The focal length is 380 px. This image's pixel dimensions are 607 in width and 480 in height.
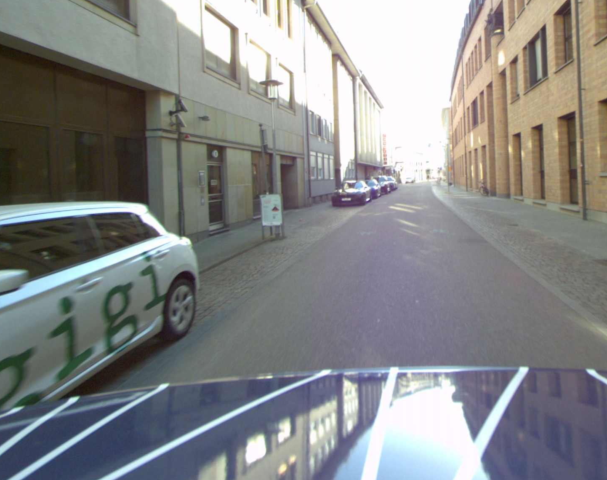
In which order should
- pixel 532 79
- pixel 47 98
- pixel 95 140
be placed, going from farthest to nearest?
pixel 532 79 > pixel 95 140 > pixel 47 98

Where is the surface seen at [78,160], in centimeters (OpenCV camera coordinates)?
(-425, -165, 868)

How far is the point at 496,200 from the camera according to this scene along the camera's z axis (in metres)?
19.9

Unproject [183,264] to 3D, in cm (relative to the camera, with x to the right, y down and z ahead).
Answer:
(-120, 22, 463)

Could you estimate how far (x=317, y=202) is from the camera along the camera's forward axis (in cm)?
2359

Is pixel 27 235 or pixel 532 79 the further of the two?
pixel 532 79

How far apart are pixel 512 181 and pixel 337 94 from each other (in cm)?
1671

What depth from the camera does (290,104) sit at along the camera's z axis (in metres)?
19.5

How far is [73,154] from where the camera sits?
8.52m

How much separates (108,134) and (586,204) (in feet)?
41.5

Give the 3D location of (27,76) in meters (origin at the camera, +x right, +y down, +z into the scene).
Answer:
(-4.58, -2.87, 7.52)

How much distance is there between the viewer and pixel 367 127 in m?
43.3

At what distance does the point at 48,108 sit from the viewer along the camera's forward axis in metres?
7.89

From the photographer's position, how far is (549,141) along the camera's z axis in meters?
12.4

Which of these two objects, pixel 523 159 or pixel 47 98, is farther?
pixel 523 159

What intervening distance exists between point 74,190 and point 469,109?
29.5 m

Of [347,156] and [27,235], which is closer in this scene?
[27,235]

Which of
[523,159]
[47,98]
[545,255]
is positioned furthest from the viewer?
[523,159]

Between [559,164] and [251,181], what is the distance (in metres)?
11.3

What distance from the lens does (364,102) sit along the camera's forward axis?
3949cm

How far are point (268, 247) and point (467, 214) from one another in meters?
8.35

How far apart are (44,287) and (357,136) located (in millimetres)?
35436

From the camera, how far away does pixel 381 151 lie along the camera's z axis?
56.3 metres
